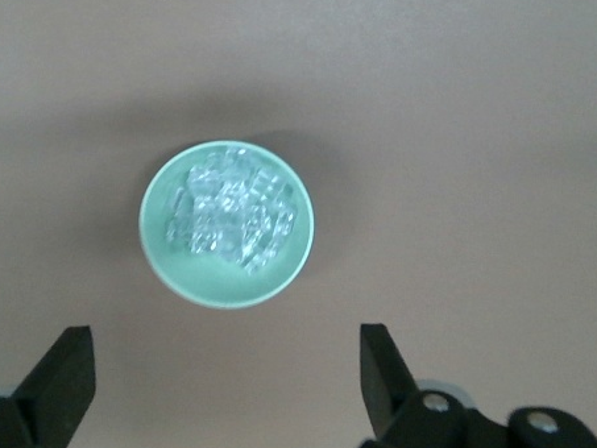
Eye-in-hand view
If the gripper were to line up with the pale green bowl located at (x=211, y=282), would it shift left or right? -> Left.
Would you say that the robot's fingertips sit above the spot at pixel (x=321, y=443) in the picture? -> Yes.
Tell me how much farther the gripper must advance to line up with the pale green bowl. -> ~25.5 centimeters.
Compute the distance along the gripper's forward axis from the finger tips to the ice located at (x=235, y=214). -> ~25.8 centimeters.
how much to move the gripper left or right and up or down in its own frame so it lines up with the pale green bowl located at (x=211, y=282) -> 2.7 centimeters to the left, 7.8 centimeters down.
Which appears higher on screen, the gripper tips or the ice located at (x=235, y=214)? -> The ice located at (x=235, y=214).
